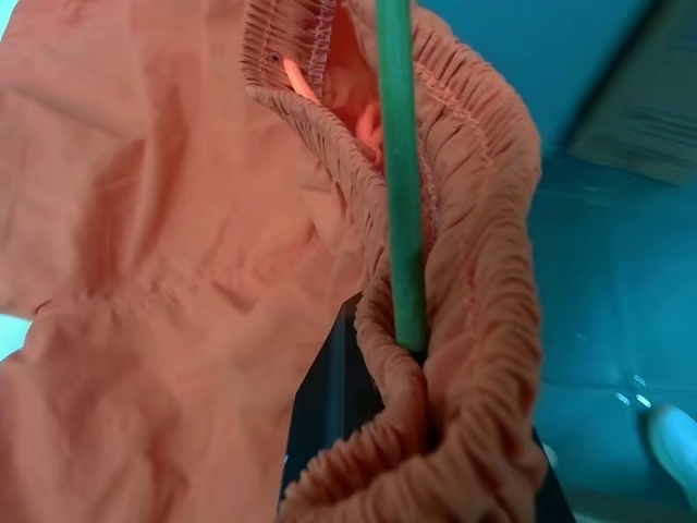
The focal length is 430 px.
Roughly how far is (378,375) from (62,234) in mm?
204

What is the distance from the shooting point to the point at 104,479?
179mm

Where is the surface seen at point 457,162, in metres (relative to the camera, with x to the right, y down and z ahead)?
(0.021, -0.018, 0.078)

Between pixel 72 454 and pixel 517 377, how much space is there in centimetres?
20.1

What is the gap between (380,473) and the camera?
6.4cm

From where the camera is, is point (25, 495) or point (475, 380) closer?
point (475, 380)

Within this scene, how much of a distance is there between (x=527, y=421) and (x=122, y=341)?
185 mm

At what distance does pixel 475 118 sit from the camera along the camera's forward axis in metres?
0.080

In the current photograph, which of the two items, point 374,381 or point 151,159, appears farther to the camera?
point 151,159

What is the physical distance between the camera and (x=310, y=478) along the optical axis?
63 mm

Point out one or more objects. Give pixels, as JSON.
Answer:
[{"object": "thin olive-green wire hanger", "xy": [400, 174]}]

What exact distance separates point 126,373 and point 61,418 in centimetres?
3.5

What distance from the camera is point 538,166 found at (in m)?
0.071

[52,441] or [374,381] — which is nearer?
[374,381]

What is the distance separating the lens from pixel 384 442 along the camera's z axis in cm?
6.4

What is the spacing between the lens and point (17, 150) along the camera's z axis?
228 millimetres

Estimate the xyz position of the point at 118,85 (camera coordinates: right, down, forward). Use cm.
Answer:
(-11.6, -9.1, 22.0)

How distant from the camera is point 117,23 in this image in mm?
229
